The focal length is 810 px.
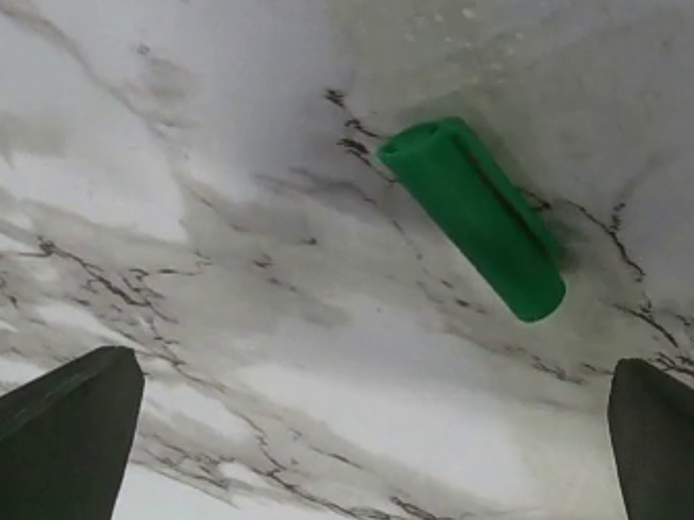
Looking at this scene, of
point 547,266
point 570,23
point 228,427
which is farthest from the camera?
point 228,427

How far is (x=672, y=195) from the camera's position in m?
0.13

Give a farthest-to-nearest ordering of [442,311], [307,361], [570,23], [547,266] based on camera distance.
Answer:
1. [307,361]
2. [442,311]
3. [547,266]
4. [570,23]

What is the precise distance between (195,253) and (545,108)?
8.7cm

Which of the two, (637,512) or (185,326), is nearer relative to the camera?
(637,512)

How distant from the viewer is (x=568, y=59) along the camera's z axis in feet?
0.41

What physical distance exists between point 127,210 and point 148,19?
0.05 metres

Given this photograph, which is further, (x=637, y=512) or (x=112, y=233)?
(x=112, y=233)

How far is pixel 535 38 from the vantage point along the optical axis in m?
0.12

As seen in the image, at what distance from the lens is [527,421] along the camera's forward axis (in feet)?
0.59

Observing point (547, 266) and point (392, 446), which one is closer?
point (547, 266)

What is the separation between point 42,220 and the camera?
0.635 ft

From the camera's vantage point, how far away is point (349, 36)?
135 millimetres

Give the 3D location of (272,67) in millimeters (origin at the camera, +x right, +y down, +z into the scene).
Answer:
(-13, -34, 144)

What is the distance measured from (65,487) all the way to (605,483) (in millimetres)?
121

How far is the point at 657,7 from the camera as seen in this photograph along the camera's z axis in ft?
0.38

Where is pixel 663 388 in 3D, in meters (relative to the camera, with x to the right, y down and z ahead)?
(0.048, 0.019, 0.120)

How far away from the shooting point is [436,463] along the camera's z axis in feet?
0.66

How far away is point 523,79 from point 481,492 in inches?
4.49

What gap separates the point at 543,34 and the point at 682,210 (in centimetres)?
3.9

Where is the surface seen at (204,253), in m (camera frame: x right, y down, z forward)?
(-0.031, -0.001, 0.181)

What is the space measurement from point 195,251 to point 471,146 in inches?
2.90

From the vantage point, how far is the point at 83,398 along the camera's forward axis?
125 mm
